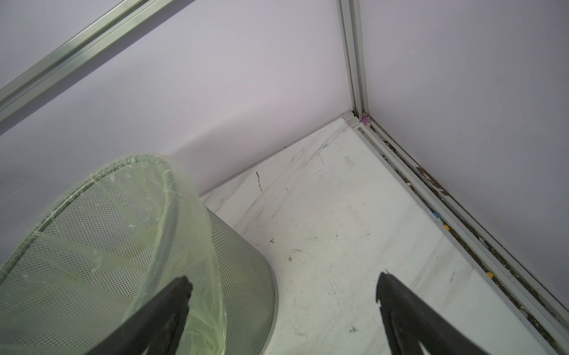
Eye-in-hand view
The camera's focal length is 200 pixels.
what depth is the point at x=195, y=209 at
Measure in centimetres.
20.1 cm, roughly.
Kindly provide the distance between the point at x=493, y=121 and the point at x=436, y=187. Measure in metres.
Somewhere around 0.190 m.
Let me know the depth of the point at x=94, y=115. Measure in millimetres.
Approximately 402 mm.
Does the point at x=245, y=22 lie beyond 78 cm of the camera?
No.
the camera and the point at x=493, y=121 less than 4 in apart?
No.
